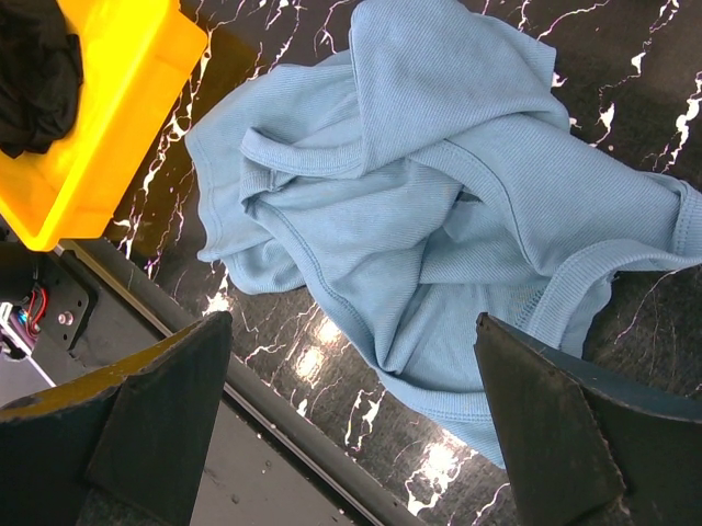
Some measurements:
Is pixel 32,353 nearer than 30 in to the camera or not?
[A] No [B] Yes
B
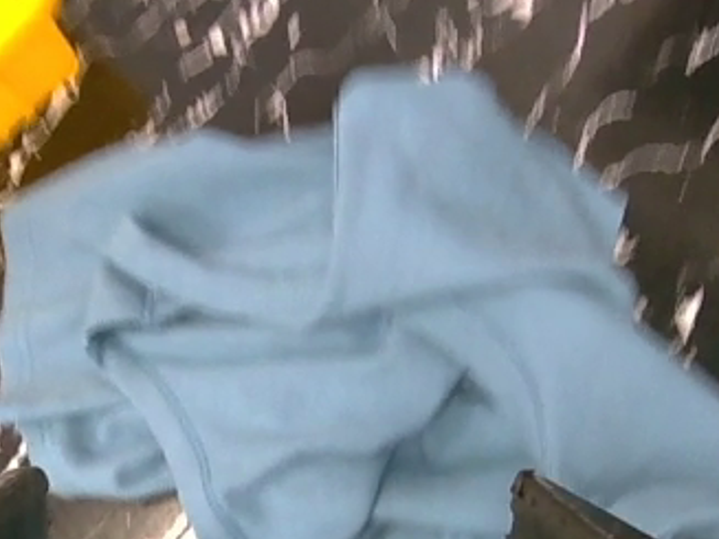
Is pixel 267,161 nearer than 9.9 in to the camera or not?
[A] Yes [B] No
B
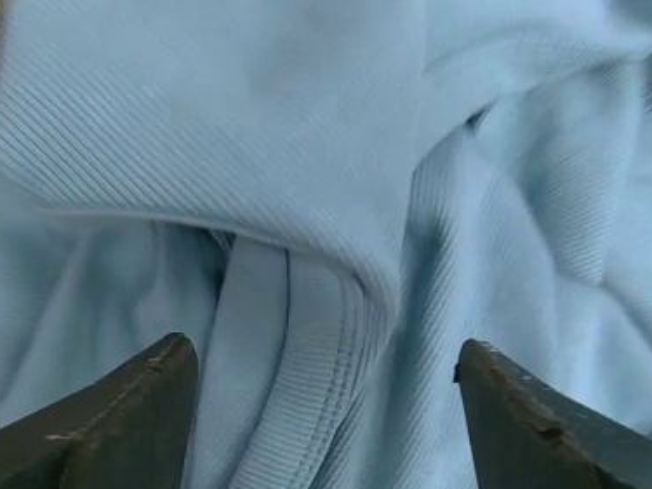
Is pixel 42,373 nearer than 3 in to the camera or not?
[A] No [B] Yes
A
